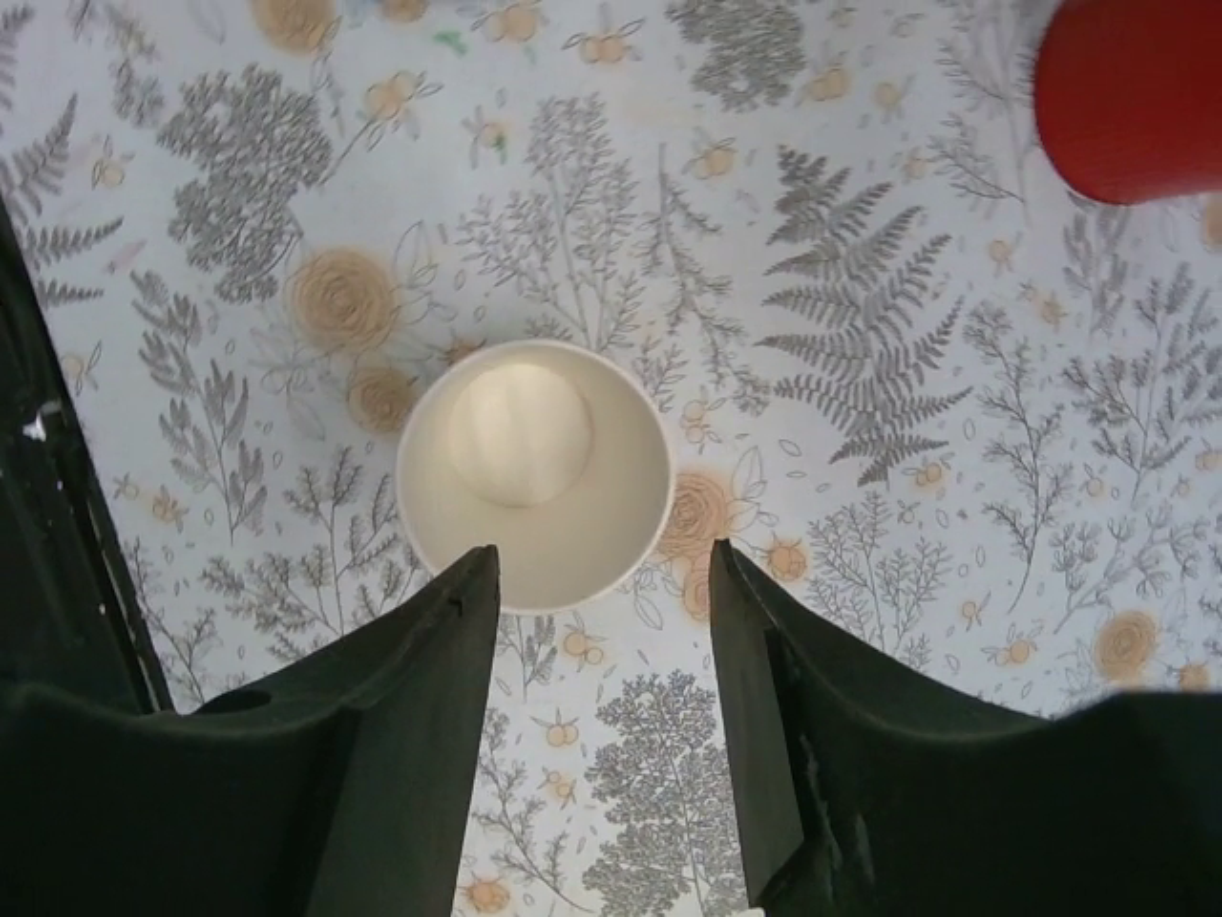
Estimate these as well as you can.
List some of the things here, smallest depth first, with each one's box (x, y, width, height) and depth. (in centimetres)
- red cup: [1035, 0, 187, 204]; 28.7 cm
- white cup: [395, 340, 279, 275]; 32.2 cm

